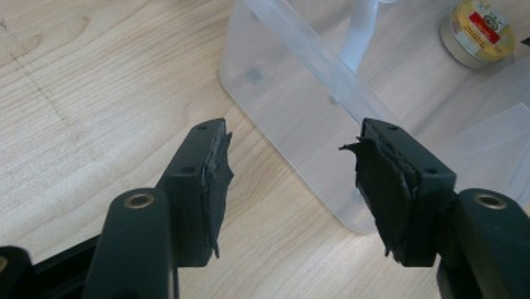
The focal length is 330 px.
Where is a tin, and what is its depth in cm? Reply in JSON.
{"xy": [476, 32], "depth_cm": 31.3}
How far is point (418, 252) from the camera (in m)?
0.084
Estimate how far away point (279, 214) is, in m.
0.222
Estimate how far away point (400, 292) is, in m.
0.227
